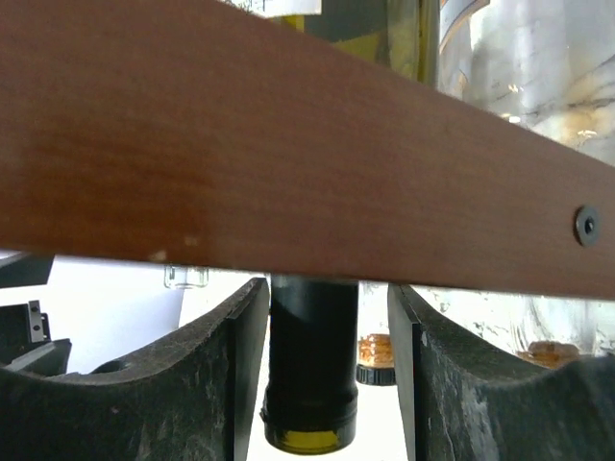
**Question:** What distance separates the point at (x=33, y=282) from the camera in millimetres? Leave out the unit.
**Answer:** 419

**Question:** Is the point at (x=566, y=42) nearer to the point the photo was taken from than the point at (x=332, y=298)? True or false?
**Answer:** False

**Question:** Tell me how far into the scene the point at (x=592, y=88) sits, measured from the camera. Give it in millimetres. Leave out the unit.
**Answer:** 192

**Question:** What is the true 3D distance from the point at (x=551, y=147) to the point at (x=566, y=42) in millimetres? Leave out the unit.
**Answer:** 181

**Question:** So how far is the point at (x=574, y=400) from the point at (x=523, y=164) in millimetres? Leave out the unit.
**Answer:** 46

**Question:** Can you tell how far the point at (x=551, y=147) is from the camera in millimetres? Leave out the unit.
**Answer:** 73

